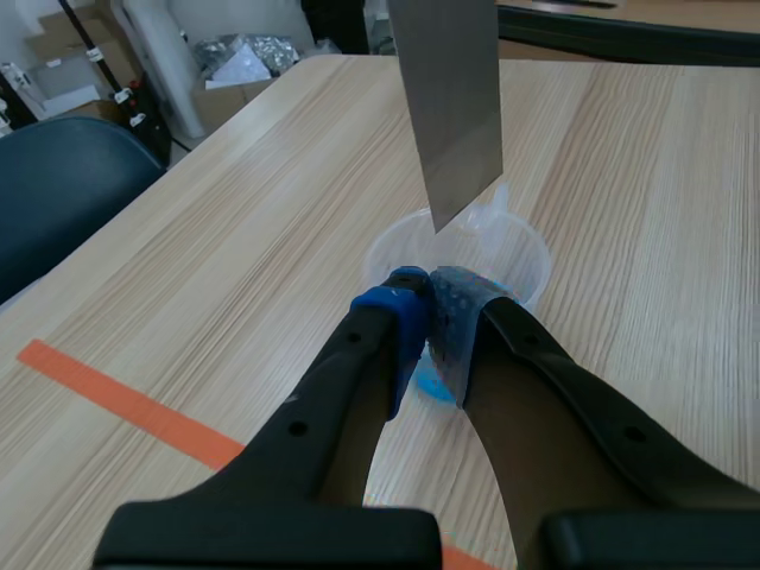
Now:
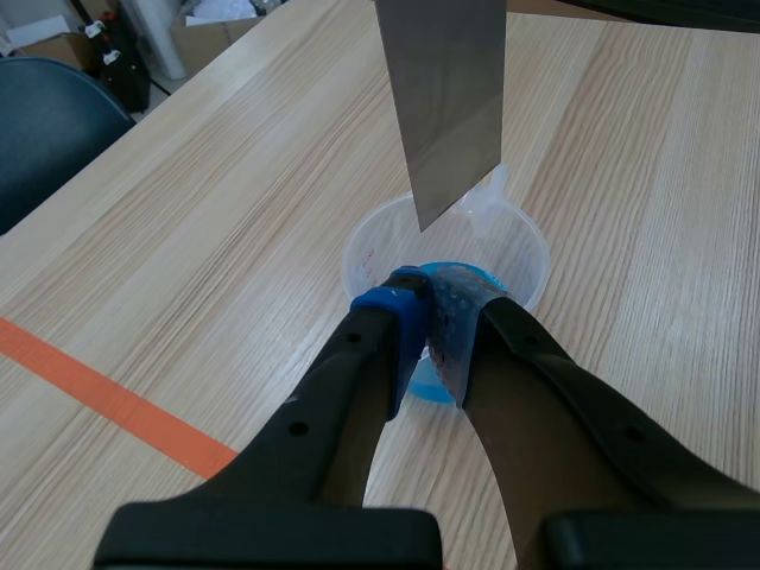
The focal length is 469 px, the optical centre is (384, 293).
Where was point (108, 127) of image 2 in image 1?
[143, 174]
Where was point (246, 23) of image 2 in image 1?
[261, 84]
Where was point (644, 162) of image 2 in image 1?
[638, 183]
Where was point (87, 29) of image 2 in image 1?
[116, 95]
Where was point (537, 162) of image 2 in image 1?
[538, 187]
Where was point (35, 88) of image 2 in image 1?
[79, 143]
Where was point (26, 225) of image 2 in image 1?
[69, 263]
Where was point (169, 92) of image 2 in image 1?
[189, 148]
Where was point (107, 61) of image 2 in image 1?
[133, 123]
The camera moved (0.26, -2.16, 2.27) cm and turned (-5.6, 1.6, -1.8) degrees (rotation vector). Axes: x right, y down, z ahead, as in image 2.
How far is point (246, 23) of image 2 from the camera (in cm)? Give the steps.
Match in image 1: (261, 84)
Lens distortion: small
With the camera's turn undone = (261, 84) rotated by (5.6, -1.6, 1.8) degrees = (248, 20)
Shift in y = 20 - 23 = -3 px, too small to triangulate
Depth by eye ≈ 184.9 cm
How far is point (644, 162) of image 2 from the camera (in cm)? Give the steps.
Match in image 1: (638, 183)
Lens distortion: small
With the camera's turn undone = (638, 183) rotated by (5.6, -1.6, 1.8) degrees = (632, 143)
Shift in y = 143 - 162 = -19 px
Pixels from centre = 143 - 293 = -150 px
Depth = (focal length · move down - pixels from centre · move ahead) / shift = (469 · (-2.16) - (-150) · 2.27) / (-19) = (-1013.04 - (-340.5)) / (-19) = -672.54 / (-19) = 35.4 cm
